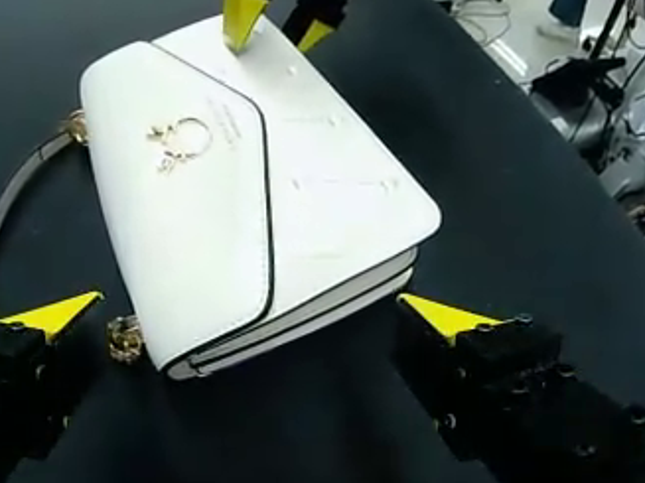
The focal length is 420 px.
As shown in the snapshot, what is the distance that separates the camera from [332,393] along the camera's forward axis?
7.58 inches

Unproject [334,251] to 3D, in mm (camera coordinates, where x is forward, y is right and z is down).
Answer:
(165, 5, 4)

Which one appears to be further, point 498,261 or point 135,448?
point 498,261

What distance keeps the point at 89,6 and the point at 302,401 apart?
41.3 centimetres

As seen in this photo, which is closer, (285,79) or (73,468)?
(73,468)

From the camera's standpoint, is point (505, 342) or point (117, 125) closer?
point (505, 342)

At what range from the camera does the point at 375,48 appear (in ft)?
1.062

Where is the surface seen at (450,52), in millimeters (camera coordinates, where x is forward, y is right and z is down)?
(333, 120, -161)

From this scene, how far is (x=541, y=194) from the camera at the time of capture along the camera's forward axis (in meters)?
0.265

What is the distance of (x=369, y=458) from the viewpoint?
0.178 metres

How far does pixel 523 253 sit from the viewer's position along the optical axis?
241mm

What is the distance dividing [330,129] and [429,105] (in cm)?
13.3

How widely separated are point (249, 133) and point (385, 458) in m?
0.169

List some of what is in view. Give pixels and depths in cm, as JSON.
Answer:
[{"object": "bag", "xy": [253, 192], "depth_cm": 17.3}]

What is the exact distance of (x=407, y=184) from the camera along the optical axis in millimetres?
182

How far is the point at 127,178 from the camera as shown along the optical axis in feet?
0.584

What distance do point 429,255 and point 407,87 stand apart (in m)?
0.142

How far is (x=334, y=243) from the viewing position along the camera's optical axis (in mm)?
166
